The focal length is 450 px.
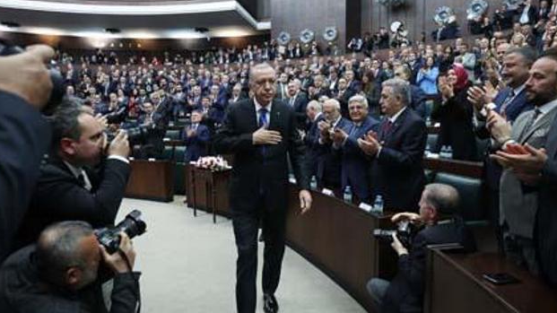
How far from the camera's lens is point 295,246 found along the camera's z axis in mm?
4436

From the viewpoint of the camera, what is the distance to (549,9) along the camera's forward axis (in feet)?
30.8

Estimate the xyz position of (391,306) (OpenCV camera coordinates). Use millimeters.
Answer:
(580, 769, 2346)

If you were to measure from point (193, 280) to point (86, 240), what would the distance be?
2.57 m

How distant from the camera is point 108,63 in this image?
57.2 feet

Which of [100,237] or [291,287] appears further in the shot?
[291,287]

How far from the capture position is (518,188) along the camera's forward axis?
2054 mm

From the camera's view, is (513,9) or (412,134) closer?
(412,134)

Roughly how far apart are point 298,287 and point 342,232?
0.57 metres

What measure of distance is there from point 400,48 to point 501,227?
9413mm

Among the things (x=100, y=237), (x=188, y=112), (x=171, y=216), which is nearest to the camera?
(x=100, y=237)

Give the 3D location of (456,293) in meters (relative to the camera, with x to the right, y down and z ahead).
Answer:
(0.71, 0.55, 1.84)

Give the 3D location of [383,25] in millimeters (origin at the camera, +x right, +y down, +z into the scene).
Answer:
(3426, -4283, 14898)

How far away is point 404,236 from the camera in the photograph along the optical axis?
2374 mm

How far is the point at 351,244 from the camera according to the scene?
3.25 m

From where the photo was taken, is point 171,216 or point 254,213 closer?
point 254,213

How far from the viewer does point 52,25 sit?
1741cm

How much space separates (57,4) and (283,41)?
790cm

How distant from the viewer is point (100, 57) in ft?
57.3

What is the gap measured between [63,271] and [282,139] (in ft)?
5.81

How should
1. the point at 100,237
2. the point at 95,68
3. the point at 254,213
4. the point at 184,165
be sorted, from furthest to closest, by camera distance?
the point at 95,68, the point at 184,165, the point at 254,213, the point at 100,237

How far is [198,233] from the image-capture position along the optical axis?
5.16m

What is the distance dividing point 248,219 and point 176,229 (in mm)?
2896
